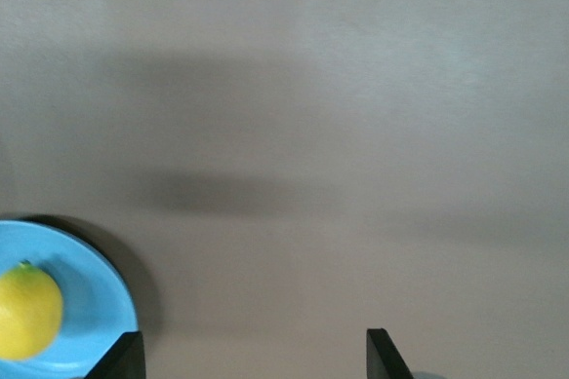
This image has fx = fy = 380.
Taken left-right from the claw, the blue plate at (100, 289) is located sixteen centimetres left.
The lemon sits twenty-six centimetres from the gripper's fingertips.
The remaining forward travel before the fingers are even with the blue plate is twenty centimetres.
